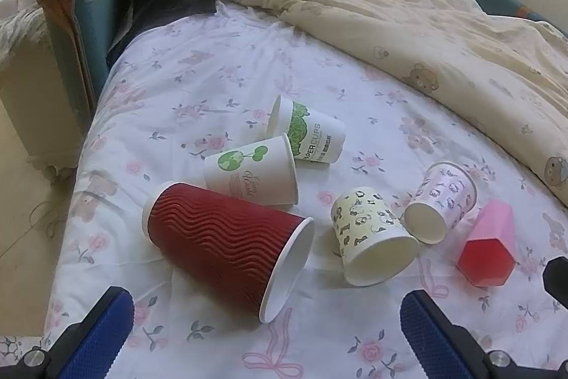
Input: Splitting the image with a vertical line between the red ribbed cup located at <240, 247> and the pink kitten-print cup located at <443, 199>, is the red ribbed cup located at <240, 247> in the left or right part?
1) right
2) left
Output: 2
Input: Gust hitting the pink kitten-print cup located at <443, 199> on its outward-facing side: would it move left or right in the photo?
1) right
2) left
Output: 2
